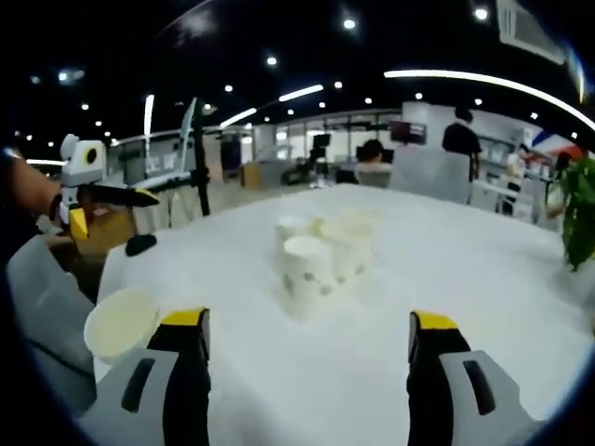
In this photo, of the spot at column 309, row 73 and the spot at column 171, row 295, the more distant one is the spot at column 309, row 73.
Measured from the camera, the farther of the spot at column 352, row 244 and the spot at column 399, row 85 is the spot at column 399, row 85.
From the viewpoint of this photo, the spot at column 257, row 305 is 23 cm away.
